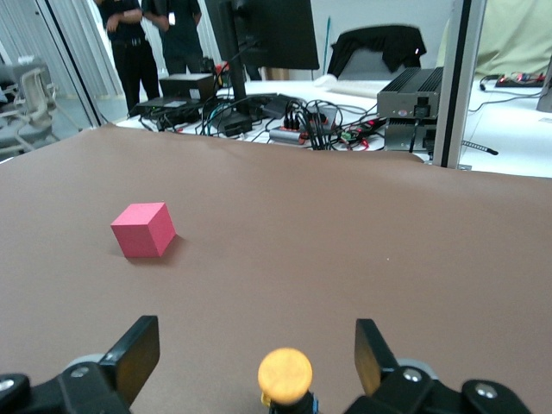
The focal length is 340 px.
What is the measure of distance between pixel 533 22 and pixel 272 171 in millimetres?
1309

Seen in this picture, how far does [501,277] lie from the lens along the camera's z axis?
372mm

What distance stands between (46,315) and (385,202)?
19.61 inches

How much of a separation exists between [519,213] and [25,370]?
636 mm

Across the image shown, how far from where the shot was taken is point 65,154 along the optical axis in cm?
98.4

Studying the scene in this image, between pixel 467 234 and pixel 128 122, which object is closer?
pixel 467 234

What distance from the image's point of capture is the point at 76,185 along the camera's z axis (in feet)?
2.502

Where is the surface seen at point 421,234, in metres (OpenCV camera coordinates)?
(0.195, 0.032, 0.455)

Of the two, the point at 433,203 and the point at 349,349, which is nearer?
the point at 349,349

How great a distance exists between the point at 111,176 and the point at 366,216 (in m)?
0.604

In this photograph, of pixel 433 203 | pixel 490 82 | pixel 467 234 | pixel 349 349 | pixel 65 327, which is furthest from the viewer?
pixel 490 82

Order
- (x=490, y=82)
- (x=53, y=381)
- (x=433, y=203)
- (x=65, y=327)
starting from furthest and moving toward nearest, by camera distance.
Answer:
(x=490, y=82) > (x=433, y=203) > (x=65, y=327) > (x=53, y=381)

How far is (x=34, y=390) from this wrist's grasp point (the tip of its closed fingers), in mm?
90

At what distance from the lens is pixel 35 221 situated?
64.0 cm

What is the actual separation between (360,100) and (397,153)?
1.665 ft

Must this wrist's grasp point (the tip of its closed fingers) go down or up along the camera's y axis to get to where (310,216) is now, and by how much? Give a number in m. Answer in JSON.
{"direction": "up", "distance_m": 0.054}

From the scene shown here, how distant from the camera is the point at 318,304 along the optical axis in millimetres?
375

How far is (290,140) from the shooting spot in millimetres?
833

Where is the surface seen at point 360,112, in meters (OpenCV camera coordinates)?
(0.236, -0.281, 0.956)

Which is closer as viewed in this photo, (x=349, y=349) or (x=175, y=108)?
(x=349, y=349)

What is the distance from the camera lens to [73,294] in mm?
443

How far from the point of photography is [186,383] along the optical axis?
314 mm

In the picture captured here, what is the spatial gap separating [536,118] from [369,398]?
94.5 centimetres

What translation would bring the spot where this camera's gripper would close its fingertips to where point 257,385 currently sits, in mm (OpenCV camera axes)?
(-9, 97, 140)

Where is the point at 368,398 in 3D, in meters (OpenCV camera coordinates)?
(0.024, 0.049, 0.087)

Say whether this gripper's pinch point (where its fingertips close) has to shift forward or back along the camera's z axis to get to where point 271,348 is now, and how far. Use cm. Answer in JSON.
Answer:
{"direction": "forward", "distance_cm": 17.0}

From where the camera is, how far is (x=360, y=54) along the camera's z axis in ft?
6.579
